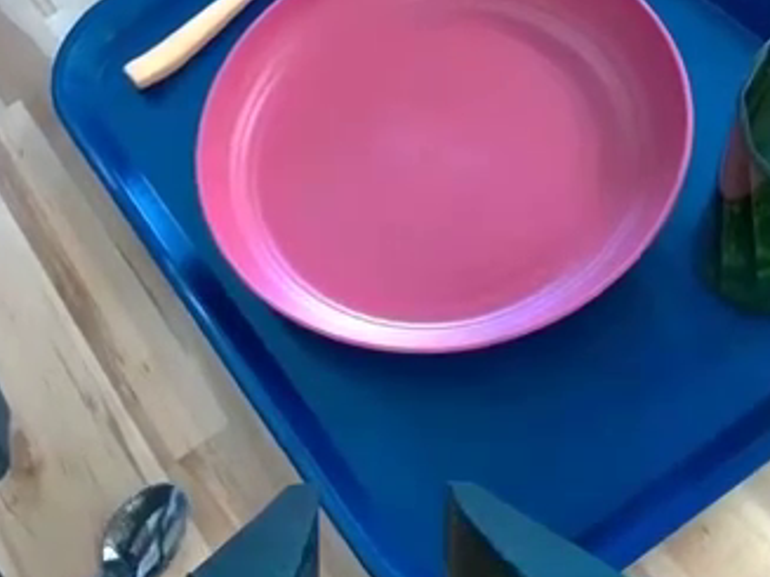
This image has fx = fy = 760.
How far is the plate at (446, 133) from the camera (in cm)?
38.5
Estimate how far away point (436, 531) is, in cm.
36.6
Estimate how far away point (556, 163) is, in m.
0.40
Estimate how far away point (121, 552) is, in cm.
39.1
